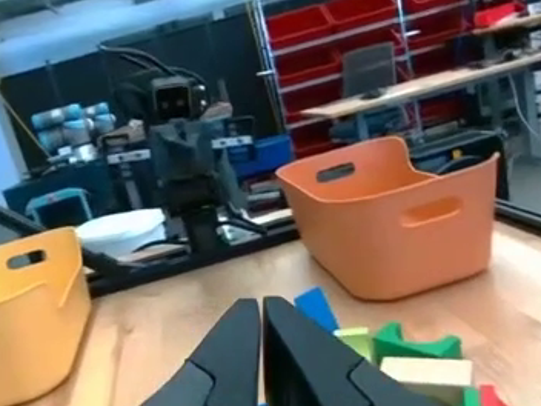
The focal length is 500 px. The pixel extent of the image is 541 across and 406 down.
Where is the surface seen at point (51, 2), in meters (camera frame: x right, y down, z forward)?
(-1.999, -1.829, 4.410)

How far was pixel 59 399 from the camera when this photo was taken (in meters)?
0.474

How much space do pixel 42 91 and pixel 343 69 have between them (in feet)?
8.514

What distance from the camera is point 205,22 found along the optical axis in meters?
4.388

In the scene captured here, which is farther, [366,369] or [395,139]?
[395,139]

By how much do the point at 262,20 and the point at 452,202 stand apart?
13.572ft

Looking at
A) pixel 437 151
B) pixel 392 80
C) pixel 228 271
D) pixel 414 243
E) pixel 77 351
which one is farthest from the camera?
pixel 392 80

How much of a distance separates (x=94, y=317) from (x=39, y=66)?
448.1 centimetres

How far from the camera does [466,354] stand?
1.364 ft

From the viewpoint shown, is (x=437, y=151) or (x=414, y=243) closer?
(x=414, y=243)

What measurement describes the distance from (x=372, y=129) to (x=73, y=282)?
3.418 m

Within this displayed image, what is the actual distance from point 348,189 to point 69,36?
176.18 inches

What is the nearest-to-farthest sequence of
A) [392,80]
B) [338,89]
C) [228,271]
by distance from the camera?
[228,271]
[392,80]
[338,89]

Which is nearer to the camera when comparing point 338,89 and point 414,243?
point 414,243

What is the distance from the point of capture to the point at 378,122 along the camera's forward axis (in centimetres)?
381.8

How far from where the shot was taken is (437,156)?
2416 mm

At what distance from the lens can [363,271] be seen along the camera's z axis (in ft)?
1.724

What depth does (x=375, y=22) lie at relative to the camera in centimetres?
434.5

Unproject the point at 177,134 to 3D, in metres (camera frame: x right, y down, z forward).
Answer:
(-0.106, -0.077, 0.560)

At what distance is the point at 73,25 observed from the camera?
4.504m

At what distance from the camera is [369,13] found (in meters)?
4.362

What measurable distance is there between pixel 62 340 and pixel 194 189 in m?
0.291

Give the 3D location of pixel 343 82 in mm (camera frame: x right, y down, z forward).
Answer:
(543, -921, 3977)
